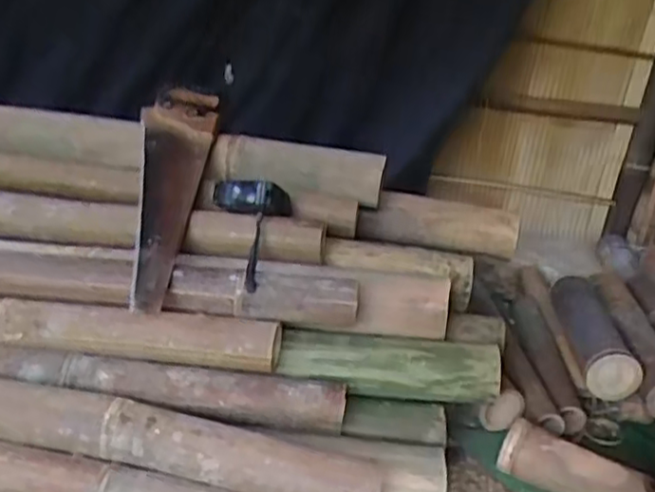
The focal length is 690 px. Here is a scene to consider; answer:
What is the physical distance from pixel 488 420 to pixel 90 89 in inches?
45.08

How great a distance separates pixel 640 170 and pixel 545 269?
0.861 metres

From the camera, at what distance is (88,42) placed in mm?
1455

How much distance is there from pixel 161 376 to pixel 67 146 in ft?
1.361

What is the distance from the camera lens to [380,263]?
896 millimetres

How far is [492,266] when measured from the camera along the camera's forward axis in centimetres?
142.2

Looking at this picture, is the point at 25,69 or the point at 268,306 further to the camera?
the point at 25,69

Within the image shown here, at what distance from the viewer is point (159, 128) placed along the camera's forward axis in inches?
39.64

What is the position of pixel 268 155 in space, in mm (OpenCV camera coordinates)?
(-86, -132, 1005)

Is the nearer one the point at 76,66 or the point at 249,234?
the point at 249,234

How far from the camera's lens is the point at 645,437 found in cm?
97.5

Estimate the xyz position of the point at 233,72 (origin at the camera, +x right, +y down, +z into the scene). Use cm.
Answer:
(-21.4, -39.2, 156.4)

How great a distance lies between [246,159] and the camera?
1.010m

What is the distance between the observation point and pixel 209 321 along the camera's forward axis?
2.568 ft

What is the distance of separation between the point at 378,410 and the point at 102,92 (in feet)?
3.576

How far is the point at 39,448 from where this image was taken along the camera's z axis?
2.312 feet

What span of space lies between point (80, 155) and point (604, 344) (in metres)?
0.861

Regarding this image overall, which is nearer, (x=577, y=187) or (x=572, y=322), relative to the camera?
(x=572, y=322)

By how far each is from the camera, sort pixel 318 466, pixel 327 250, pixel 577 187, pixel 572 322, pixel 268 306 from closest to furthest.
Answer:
pixel 318 466 < pixel 268 306 < pixel 327 250 < pixel 572 322 < pixel 577 187

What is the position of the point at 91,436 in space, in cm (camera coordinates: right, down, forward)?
(-23.7, 19.1, 69.5)

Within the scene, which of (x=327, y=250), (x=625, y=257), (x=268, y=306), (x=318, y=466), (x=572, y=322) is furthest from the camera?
(x=625, y=257)

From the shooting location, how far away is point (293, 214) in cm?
91.5
